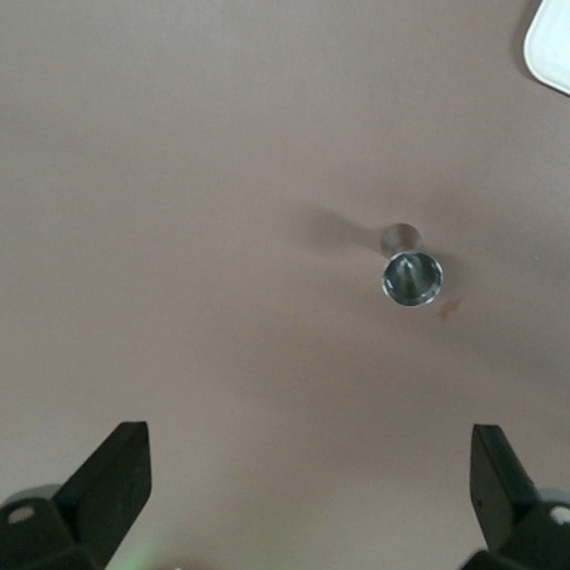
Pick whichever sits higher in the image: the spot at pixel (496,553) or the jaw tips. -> The jaw tips are higher in the image.
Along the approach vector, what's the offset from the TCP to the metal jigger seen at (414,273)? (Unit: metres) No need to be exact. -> Around 0.27 metres to go.
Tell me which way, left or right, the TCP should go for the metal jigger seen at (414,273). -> I'm going with right.
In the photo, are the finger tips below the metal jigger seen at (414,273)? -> Yes.
